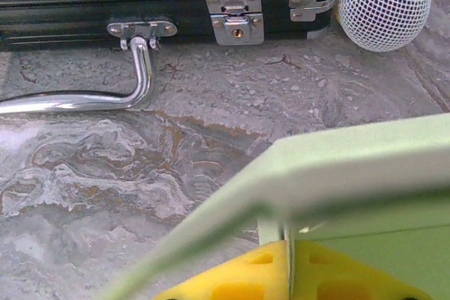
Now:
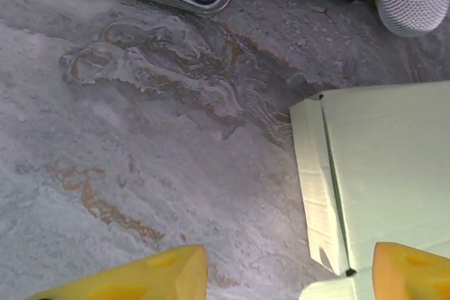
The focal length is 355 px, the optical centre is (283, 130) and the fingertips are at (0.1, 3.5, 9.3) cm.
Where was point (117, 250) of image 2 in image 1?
out of view
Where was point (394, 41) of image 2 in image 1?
[389, 62]
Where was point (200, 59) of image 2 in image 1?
[135, 156]
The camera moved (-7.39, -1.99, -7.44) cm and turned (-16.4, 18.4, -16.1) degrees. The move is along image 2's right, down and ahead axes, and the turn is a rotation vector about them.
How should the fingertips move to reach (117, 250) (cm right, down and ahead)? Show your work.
In image 1: out of view, so can't triangulate
Depth ≈ 19.3 cm
Right of the camera = (x − centre x) × depth ÷ focal length = (117 − 283) × 19.3 ÷ 355 = -9.0 cm
Down from the camera = (y − centre y) × depth ÷ focal length = (250 − 130) × 19.3 ÷ 355 = 6.5 cm
Offset = (right, down, depth) − fingertips = (-9.0, 6.5, 19.3) − (0.1, 3.5, 9.3) = (-9.1, 3.0, 10.0) cm
Between the fingers? no
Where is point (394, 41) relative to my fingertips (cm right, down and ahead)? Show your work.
In image 1: (389, 62)
Lens distortion: small
Corrected for the turn = (389, 62) rotated by (16.4, -18.4, 16.1) degrees = (307, -27)
Parallax in x = 307 − 394 = -87 px
Pixels from centre = 307 − 283 = 24 px
Depth = (focal length × move right − pixels from centre × move ahead) ÷ parallax = (355 × (-7.39) − 24 × (-7.44)) ÷ (-87) = (-2623.45 − (-178.56)) ÷ (-87) = -2444.89 ÷ (-87) = 28.1 cm
Right of the camera = (x − centre x) × depth ÷ focal length = (394 − 283) × 28.1 ÷ 355 = 8.8 cm
Down from the camera = (y − centre y) × depth ÷ focal length = (41 − 130) × 28.1 ÷ 355 = -7.0 cm
Offset = (right, down, depth) − fingertips = (8.8, -7.0, 28.1) − (0.1, 3.5, 9.3) = (8.7, -10.5, 18.8) cm
Between the fingers? no
